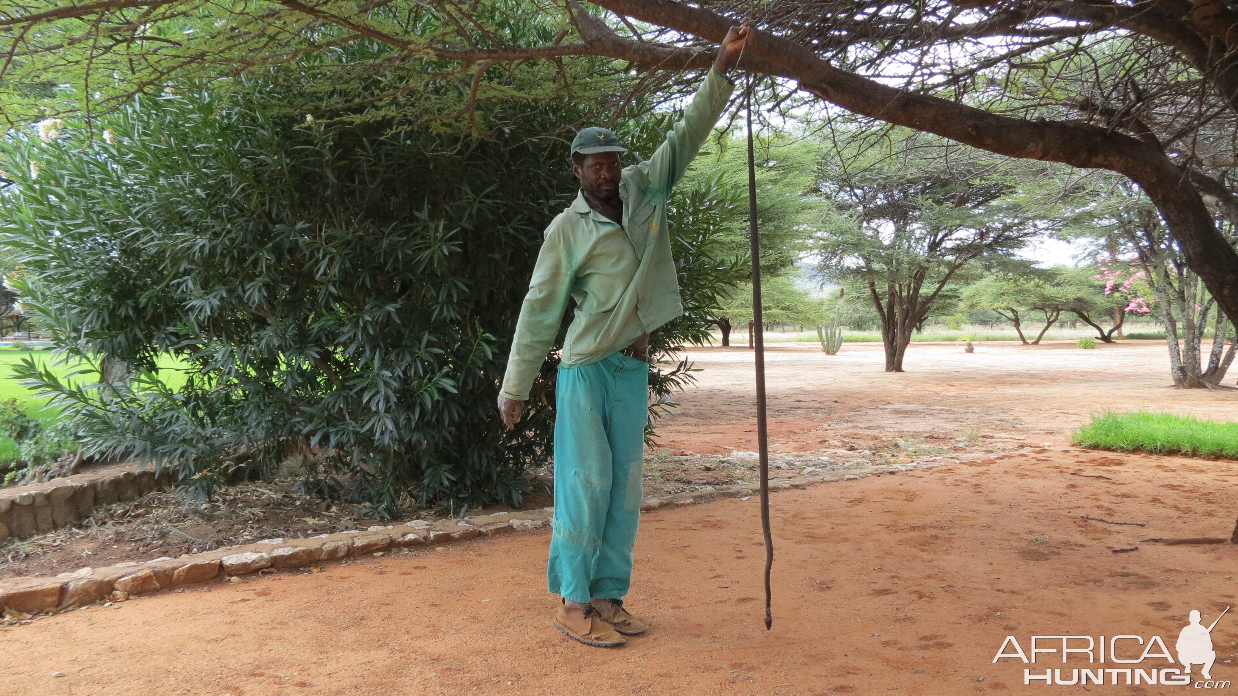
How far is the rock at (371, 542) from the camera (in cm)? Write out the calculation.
Opposite edges: (351, 545), (391, 540)
Actual span ≈ 22.6 cm
Span in pixels = sqrt((391 - 351)^2 + (545 - 540)^2) = 40 px
Focal length ≈ 740 px
Depth = focal length * actual span / span in pixels = 740 * 22.6 / 40 = 418.1 cm
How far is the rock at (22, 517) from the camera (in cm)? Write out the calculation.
Opposite edges: (19, 493), (23, 536)
Actual span ≈ 26.4 cm
Span in pixels = sqrt((23 - 19)^2 + (536 - 493)^2) = 43 px
Depth = focal length * actual span / span in pixels = 740 * 26.4 / 43 = 454.3 cm
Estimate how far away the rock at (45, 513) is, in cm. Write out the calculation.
Opposite edges: (41, 491), (45, 530)
Actual span ≈ 24.3 cm
Span in pixels = sqrt((45 - 41)^2 + (530 - 491)^2) = 39 px
Depth = focal length * actual span / span in pixels = 740 * 24.3 / 39 = 461.1 cm
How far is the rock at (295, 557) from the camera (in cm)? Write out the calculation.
Opposite edges: (270, 558), (320, 555)
Actual span ≈ 26.4 cm
Span in pixels = sqrt((320 - 270)^2 + (558 - 555)^2) = 50 px
Depth = focal length * actual span / span in pixels = 740 * 26.4 / 50 = 390.7 cm
